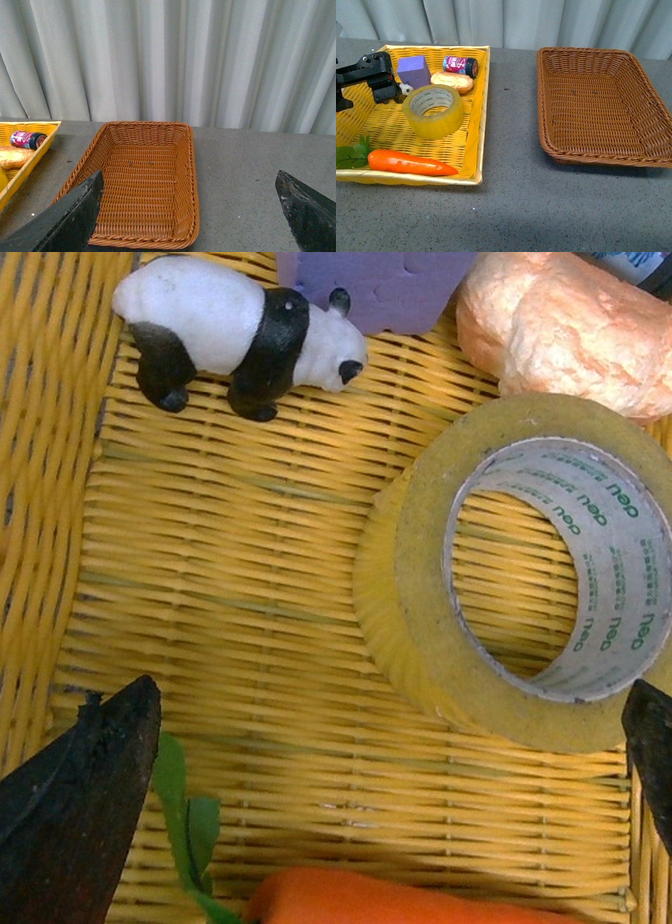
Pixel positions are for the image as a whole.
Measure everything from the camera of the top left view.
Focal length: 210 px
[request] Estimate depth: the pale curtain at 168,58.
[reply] Approximately 61 cm
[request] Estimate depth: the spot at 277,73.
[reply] Approximately 62 cm
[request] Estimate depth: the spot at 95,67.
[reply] Approximately 64 cm
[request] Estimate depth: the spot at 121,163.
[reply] Approximately 52 cm
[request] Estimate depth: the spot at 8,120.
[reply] Approximately 72 cm
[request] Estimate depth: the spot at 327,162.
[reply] Approximately 55 cm
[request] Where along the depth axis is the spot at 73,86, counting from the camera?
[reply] Approximately 66 cm
